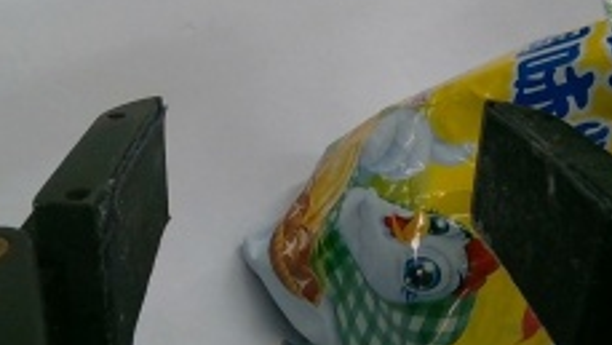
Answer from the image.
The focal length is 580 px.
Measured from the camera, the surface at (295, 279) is 19.8 cm away.
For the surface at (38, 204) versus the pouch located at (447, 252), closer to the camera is the surface at (38, 204).
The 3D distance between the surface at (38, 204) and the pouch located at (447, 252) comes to 11.7 cm.
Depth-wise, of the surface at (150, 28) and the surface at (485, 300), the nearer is the surface at (485, 300).
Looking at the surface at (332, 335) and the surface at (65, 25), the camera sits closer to the surface at (332, 335).
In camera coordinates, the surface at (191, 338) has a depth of 20.8 cm.
